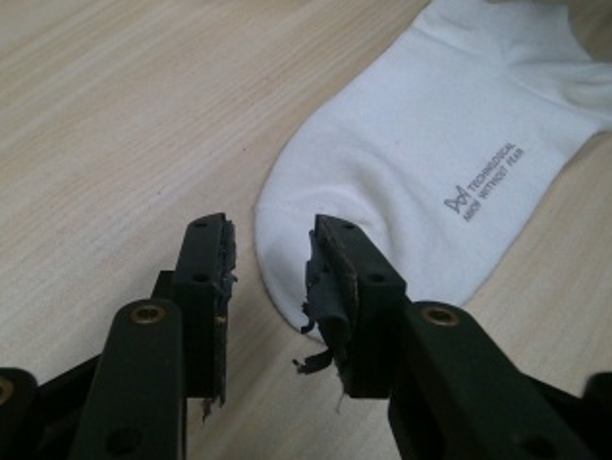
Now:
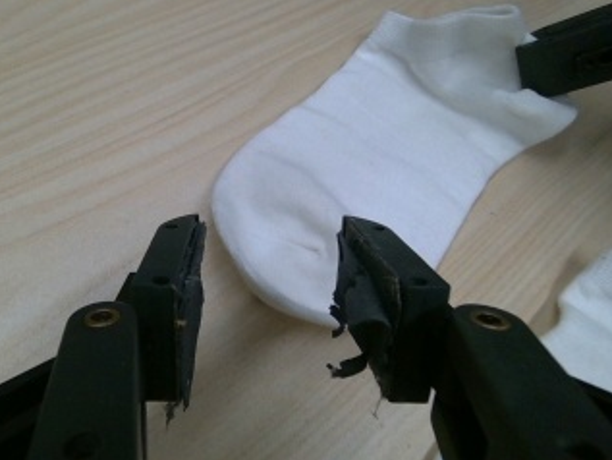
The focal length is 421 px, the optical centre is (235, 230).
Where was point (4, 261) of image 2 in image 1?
out of view
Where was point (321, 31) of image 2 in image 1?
out of view
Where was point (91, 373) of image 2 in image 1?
on the gripper
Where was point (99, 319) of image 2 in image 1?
on the gripper
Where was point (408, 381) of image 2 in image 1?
on the gripper
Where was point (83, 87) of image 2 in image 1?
out of view
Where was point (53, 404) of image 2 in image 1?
on the gripper
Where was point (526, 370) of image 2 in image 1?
on the gripper
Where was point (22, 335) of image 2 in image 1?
out of view
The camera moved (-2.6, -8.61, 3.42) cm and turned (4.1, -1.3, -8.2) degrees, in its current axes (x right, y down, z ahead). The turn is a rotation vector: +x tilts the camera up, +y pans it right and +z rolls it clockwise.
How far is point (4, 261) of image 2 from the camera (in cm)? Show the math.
Same point in image 1: out of view, so can't triangulate
Estimated depth ≈ 13.2 cm
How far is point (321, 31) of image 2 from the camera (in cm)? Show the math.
Same point in image 1: out of view, so can't triangulate
Estimated depth ≈ 21.0 cm
